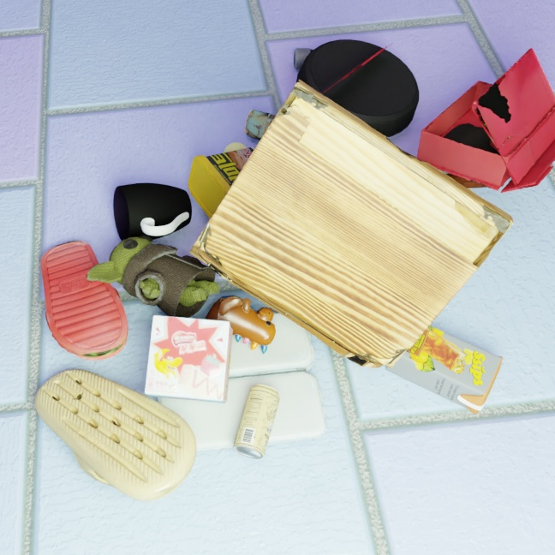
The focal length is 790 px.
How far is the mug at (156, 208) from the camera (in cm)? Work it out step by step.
Edges: (113, 211), (191, 211)
Physical span ≈ 11.3 cm
Span in the image = 191 - 113 = 78 px
Distance from the camera = focal length * physical span / span in the image = 790 * 11.3 / 78 = 114.4 cm
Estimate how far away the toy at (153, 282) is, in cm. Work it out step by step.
Edges: (114, 248), (217, 293)
Physical span ≈ 14.8 cm
Span in the image = sqrt((217 - 114)^2 + (293 - 248)^2) = 112 px
Distance from the camera = focal length * physical span / span in the image = 790 * 14.8 / 112 = 104.4 cm
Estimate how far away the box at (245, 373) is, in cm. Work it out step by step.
Edges: (159, 401), (314, 376)
Physical span ≈ 19.9 cm
Span in the image = sqrt((314 - 159)^2 + (401 - 376)^2) = 157 px
Distance from the camera = focal length * physical span / span in the image = 790 * 19.9 / 157 = 100.1 cm
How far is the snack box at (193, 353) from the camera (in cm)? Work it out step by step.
Edges: (147, 359), (229, 365)
Physical span ≈ 9.8 cm
Span in the image = sqrt((229 - 147)^2 + (365 - 359)^2) = 82 px
Distance from the camera = focal length * physical span / span in the image = 790 * 9.8 / 82 = 94.4 cm
